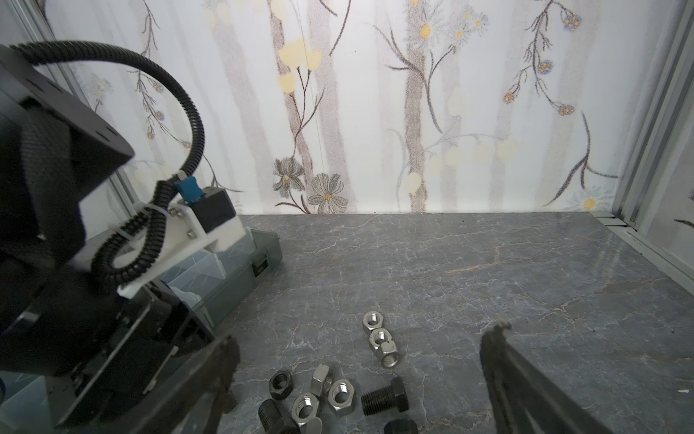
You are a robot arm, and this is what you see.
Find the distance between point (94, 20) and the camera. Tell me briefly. 52.3 centimeters, roughly.
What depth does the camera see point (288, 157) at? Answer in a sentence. I'd say 57.1 centimeters.
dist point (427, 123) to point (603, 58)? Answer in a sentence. My estimate is 28.8 centimeters.
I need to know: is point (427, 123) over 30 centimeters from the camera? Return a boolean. true
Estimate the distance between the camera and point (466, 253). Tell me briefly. 39.7 centimeters from the camera.
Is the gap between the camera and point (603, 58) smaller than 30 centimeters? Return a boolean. false
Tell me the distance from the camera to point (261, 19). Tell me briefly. 46.7 centimeters, roughly.
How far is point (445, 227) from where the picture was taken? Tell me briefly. Estimated at 47.3 centimeters.
